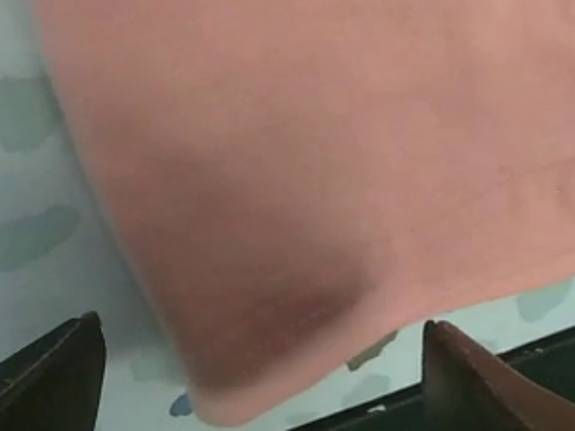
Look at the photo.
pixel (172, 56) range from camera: 14 centimeters
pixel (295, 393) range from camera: 18 centimeters
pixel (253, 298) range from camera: 16 centimeters
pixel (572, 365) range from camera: 21 centimeters
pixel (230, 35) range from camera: 14 centimeters
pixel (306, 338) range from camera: 17 centimeters
